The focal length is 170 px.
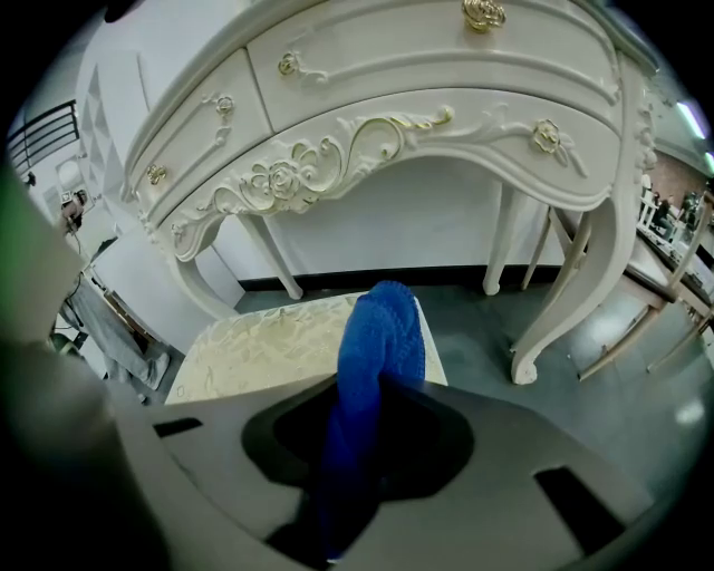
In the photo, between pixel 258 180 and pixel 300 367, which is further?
pixel 258 180

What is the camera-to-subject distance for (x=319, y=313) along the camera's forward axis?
0.178 meters

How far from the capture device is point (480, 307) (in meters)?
0.605

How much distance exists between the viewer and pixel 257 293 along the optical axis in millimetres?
1029

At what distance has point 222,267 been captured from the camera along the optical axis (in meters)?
0.915

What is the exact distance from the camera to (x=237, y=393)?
0.123 m

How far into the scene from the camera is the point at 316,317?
0.176m

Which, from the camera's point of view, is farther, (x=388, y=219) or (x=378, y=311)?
(x=388, y=219)

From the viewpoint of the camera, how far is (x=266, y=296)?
0.987 meters

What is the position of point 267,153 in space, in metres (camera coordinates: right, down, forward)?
(-0.099, -0.146, 0.136)

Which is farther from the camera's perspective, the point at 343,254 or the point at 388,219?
the point at 343,254

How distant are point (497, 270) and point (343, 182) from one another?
2.098 feet

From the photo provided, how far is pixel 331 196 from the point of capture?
165 mm

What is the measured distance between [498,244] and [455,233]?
0.158 metres

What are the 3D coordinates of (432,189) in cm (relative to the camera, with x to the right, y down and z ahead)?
(23.5, -33.3, 47.9)

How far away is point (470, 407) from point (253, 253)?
104.0 centimetres

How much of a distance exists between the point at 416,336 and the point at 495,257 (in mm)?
598

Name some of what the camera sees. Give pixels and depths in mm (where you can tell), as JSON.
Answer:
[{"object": "white carved dressing table", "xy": [424, 122]}, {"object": "cream seat", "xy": [283, 341], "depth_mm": 159}, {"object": "blue cloth", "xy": [377, 358], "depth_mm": 93}]
